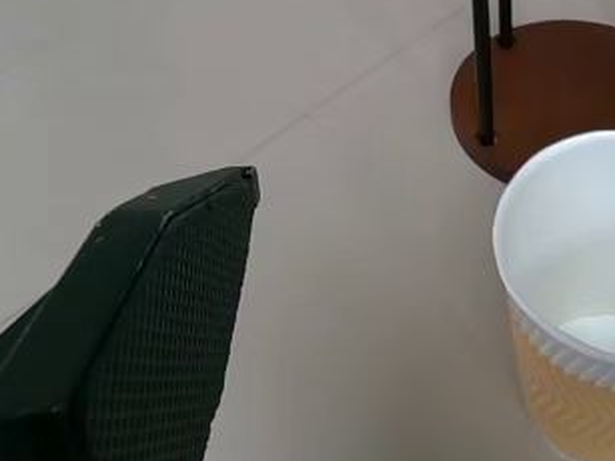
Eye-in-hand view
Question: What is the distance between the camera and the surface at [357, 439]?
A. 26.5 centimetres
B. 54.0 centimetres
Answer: A.

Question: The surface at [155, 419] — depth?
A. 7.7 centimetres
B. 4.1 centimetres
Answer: A.

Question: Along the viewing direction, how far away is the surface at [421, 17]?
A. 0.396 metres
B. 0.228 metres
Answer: A.

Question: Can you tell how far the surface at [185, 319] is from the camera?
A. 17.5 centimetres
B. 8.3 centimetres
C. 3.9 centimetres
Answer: B.

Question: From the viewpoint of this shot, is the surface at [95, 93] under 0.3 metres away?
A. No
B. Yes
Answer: A.

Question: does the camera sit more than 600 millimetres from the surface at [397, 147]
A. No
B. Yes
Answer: A.

